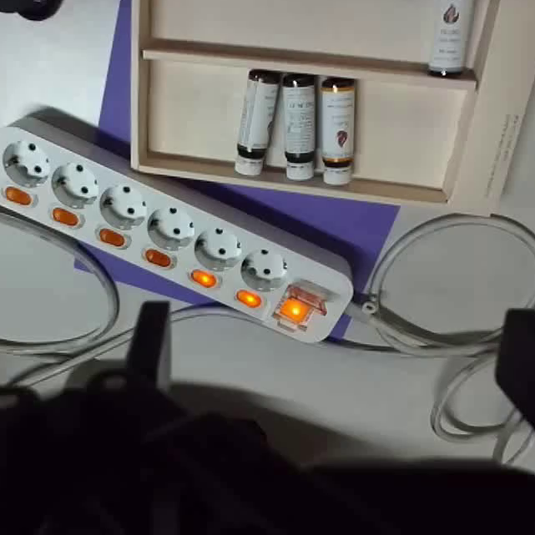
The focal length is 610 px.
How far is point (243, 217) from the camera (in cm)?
50.4
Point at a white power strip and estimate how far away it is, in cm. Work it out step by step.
Pixel: (133, 214)
Edges: (150, 270), (187, 188)
Size in the image = sqrt((187 - 150)**2 + (270 - 188)**2) = 90 px
Actual size ~ 7.7 cm
Distance from the camera = focal length * actual size / size in the image = 610 * 7.7 / 90 = 52.2 cm
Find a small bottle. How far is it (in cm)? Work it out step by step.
Pixel: (263, 80)
Edges: (248, 174), (265, 70)
Size in the image = sqrt((265 - 248)**2 + (174 - 70)**2) = 105 px
Actual size ~ 7.9 cm
Distance from the camera = focal length * actual size / size in the image = 610 * 7.9 / 105 = 45.9 cm
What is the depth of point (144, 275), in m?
0.554
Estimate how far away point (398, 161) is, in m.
0.488
